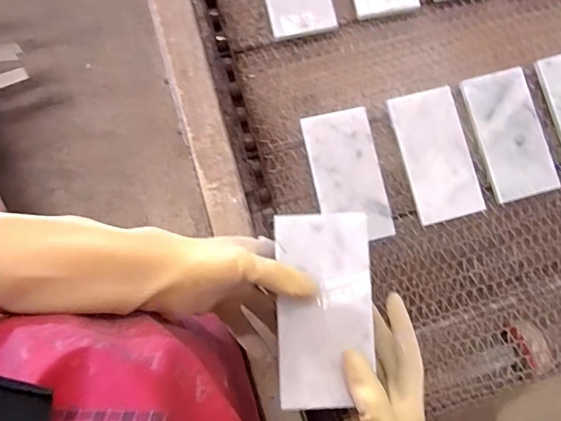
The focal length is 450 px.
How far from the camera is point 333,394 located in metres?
0.359

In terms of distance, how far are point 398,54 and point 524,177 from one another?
221 millimetres

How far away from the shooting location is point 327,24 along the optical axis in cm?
55.4

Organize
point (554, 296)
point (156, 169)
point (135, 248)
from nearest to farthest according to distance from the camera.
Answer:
point (135, 248) < point (554, 296) < point (156, 169)

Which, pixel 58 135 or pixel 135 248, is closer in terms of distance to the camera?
pixel 135 248

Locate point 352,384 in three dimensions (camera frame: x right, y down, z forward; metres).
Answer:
(0.056, 0.135, 0.350)

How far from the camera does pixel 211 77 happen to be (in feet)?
1.800

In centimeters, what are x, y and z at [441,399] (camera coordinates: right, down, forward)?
(19.7, 23.1, 54.4)

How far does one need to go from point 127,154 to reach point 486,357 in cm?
113.9

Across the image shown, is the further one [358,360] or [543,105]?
[543,105]

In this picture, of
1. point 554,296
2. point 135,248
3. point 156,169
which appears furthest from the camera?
point 156,169

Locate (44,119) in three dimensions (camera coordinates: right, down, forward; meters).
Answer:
(-0.707, -0.274, 1.395)

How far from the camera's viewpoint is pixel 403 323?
16.05 inches

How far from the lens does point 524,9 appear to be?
1.958 feet

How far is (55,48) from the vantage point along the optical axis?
4.577 ft

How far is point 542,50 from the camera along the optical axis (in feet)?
1.912

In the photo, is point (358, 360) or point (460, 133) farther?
point (460, 133)

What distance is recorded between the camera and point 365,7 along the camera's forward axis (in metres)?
0.559

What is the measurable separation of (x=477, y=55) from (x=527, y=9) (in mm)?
104

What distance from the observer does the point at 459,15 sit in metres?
0.588

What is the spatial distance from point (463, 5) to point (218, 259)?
48.7 centimetres

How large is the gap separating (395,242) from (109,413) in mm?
378

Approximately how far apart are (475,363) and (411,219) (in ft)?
0.633
